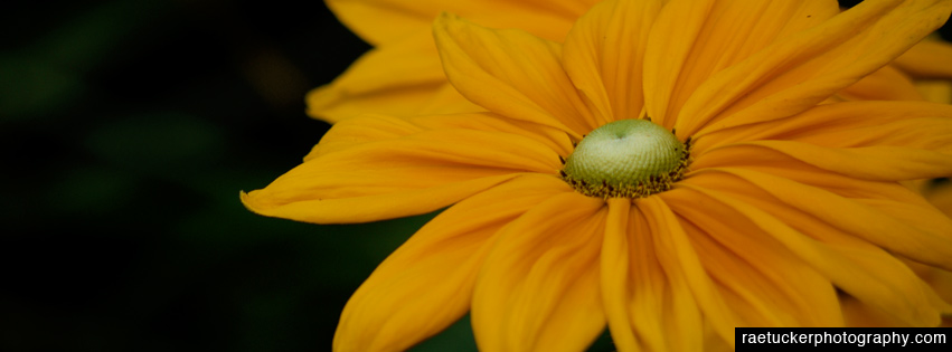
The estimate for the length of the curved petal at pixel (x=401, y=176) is 49 mm.
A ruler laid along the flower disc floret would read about 20 mm.
